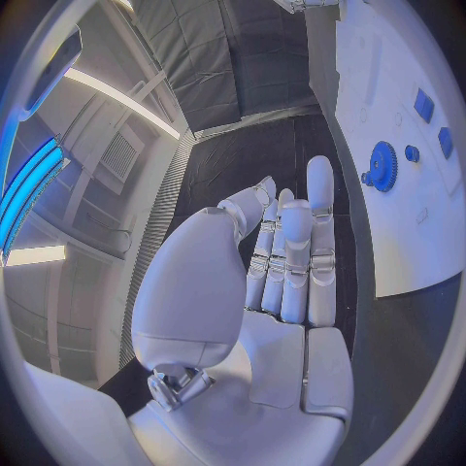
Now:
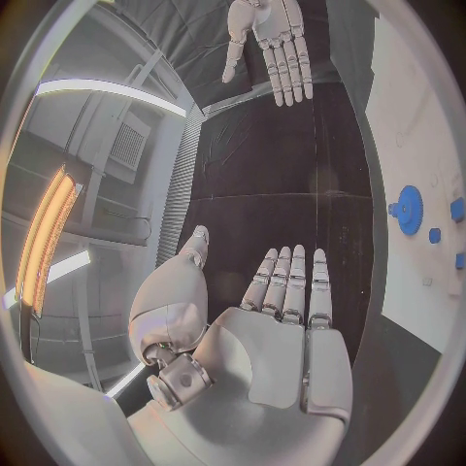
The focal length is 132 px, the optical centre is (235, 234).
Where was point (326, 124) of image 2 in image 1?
[306, 151]
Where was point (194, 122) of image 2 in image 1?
[186, 146]
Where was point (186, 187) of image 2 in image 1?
[171, 204]
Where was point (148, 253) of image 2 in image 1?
[124, 267]
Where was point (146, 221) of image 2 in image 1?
[127, 234]
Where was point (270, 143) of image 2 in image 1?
[253, 167]
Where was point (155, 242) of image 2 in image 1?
[134, 256]
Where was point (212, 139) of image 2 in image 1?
[200, 161]
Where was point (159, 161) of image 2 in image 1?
[148, 178]
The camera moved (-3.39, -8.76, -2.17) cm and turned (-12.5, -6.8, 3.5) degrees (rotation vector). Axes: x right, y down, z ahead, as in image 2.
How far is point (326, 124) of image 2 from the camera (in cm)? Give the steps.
Same point in image 1: (306, 151)
Lens distortion: too large to triangulate
Depth ≈ 60.8 cm
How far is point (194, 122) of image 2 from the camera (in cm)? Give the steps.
Same point in image 1: (186, 146)
Lens distortion: too large to triangulate
Depth ≈ 126.7 cm
